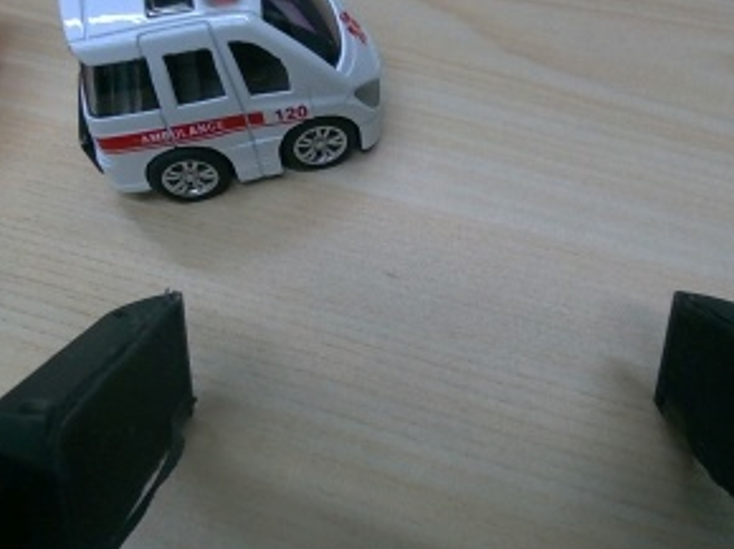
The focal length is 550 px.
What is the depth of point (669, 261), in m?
0.113
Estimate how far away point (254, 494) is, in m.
0.094
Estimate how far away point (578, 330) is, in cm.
10.7
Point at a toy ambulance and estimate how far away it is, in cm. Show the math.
Position in the image: (229, 61)
Edges: (79, 89), (378, 89)
Span in the image = 378 - 79 = 299 px
Actual span: about 5.8 cm
Depth = focal length * actual span / span in the image = 550 * 5.8 / 299 = 10.7 cm
